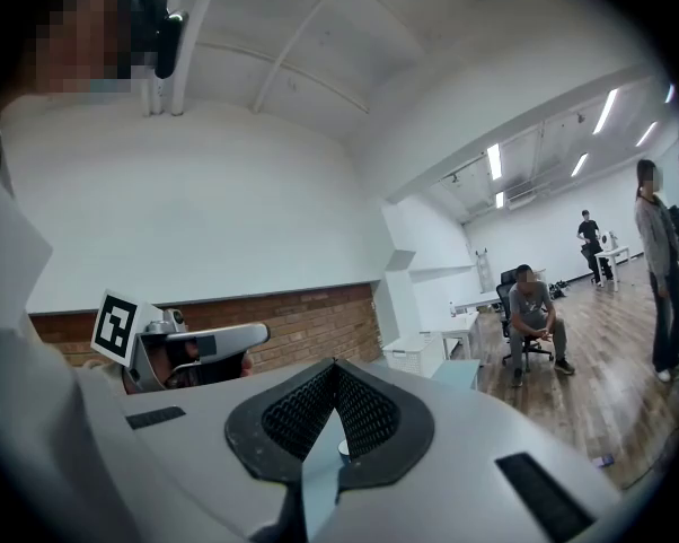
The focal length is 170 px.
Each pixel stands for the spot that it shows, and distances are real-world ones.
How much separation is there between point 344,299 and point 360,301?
17.5cm

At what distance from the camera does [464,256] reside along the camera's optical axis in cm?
410.2

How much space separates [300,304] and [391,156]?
152.4 centimetres

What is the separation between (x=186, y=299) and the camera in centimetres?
58.4

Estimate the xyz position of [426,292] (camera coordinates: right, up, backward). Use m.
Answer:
(1.258, -0.303, -2.292)

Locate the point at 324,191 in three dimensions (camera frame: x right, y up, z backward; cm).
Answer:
(-12.4, 67.0, -134.6)

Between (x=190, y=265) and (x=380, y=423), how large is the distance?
35.71 inches

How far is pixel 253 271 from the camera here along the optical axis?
822mm

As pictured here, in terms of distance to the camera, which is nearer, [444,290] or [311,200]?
[311,200]

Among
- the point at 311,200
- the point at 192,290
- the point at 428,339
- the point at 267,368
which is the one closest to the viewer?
the point at 192,290

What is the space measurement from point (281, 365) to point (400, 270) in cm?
130.7

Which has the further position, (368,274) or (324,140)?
(324,140)

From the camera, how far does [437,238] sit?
2830 mm

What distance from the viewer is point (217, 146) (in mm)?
835

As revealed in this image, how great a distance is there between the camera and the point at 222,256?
738 mm

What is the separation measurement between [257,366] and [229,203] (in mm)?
926

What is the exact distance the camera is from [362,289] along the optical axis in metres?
1.49

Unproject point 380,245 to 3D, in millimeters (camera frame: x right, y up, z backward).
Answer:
(357, 225, -1449)

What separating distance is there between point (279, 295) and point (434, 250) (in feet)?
8.28

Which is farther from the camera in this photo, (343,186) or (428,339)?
(343,186)

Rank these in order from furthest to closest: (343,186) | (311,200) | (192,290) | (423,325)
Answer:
(423,325)
(343,186)
(311,200)
(192,290)

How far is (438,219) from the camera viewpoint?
3.32 meters

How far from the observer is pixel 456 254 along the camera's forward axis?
11.561ft
